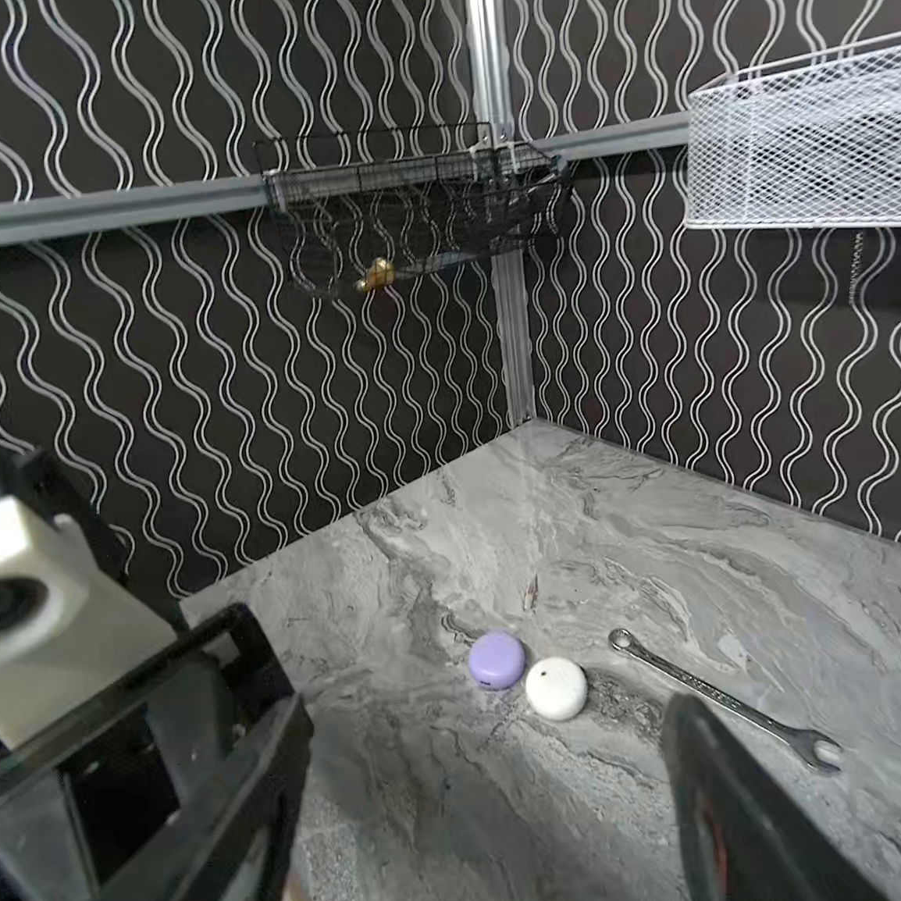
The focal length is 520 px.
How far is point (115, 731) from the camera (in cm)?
16.1
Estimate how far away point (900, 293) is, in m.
0.501
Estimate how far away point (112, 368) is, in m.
0.555
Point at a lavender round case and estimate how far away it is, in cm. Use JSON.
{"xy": [498, 658], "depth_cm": 44.5}
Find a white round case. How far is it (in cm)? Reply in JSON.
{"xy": [555, 687], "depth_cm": 41.2}
